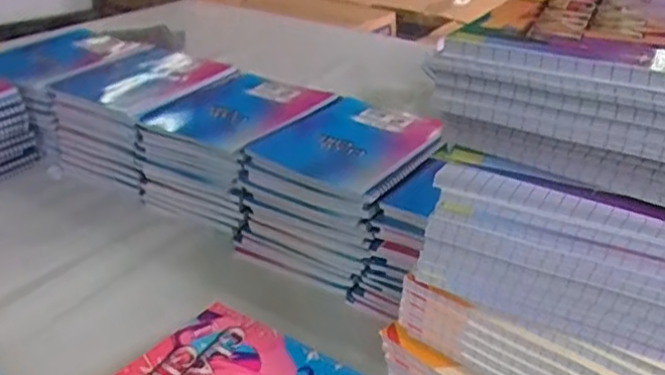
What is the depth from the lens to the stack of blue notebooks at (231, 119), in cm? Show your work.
Opposite edges: (142, 199), (336, 96)
True span across the line of sight: about 27.9 cm
Span in pixels = sqrt((336 - 142)^2 + (199 - 96)^2) = 220 px
Focal length: about 650 px
Depth = focal length * true span / span in pixels = 650 * 27.9 / 220 = 82.4 cm
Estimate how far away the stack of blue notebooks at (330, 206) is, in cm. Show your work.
Opposite edges: (359, 100), (291, 273)
True span across the line of sight: about 21.2 cm
Span in pixels = sqrt((359 - 291)^2 + (273 - 100)^2) = 186 px
Depth = focal length * true span / span in pixels = 650 * 21.2 / 186 = 74.1 cm
